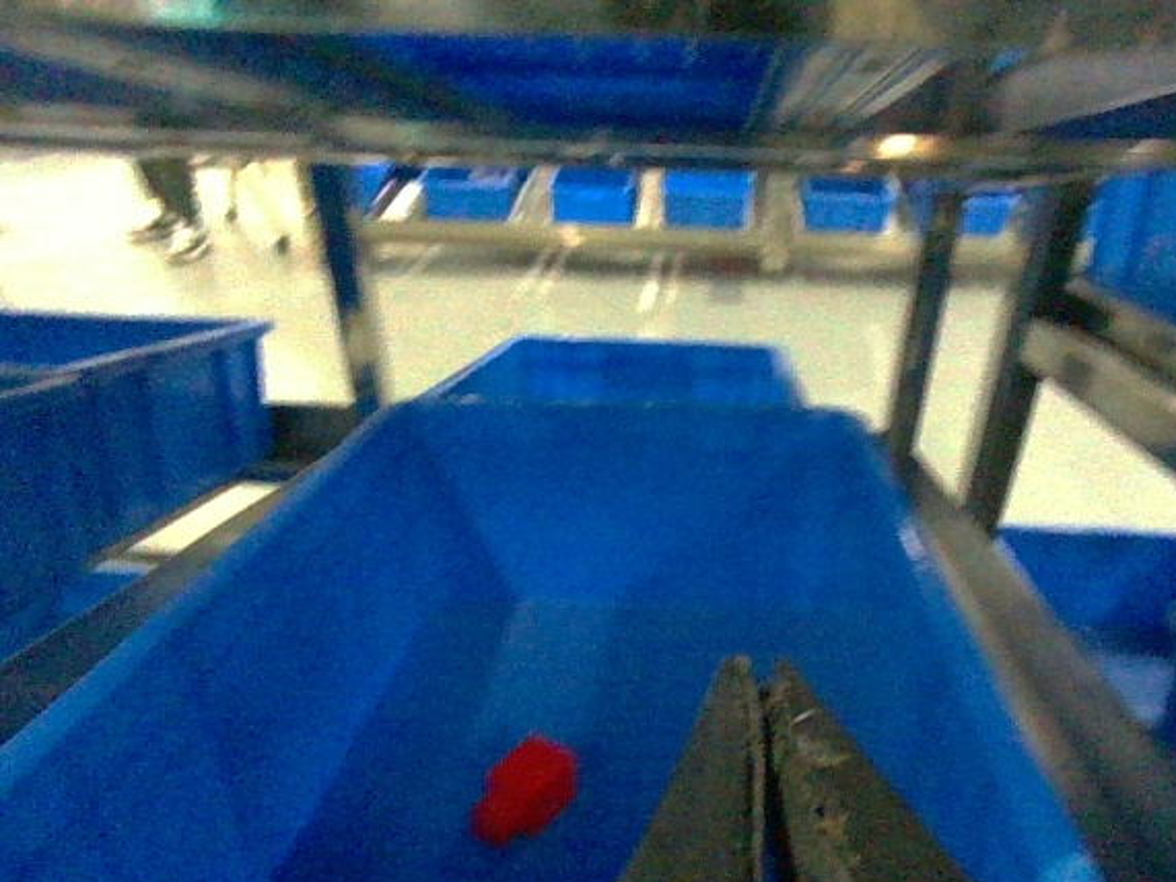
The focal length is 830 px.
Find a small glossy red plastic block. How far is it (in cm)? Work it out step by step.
Location: (532, 782)
Endpoints: (478, 837), (567, 748)
Size in the image = sqrt((567 - 478)^2 + (837 - 748)^2) = 126 px
Actual size ≈ 6.3 cm
Distance from the camera = focal length * actual size / size in the image = 830 * 6.3 / 126 = 41.5 cm
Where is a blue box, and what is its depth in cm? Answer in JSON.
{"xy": [532, 369], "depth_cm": 100.0}
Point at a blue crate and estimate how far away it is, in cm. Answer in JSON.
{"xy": [474, 598], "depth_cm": 63.6}
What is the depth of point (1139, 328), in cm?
75.3
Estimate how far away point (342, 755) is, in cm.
47.2
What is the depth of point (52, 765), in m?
0.26
